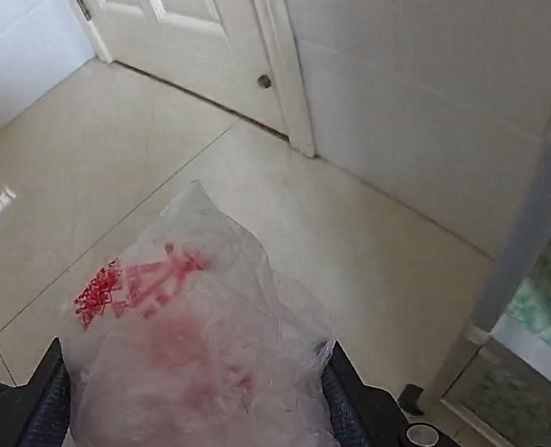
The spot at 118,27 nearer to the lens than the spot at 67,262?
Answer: no
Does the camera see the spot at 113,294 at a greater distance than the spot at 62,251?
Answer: no
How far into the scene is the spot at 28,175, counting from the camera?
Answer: 1.122 m
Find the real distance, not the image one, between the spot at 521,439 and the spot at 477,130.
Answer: 0.404 m
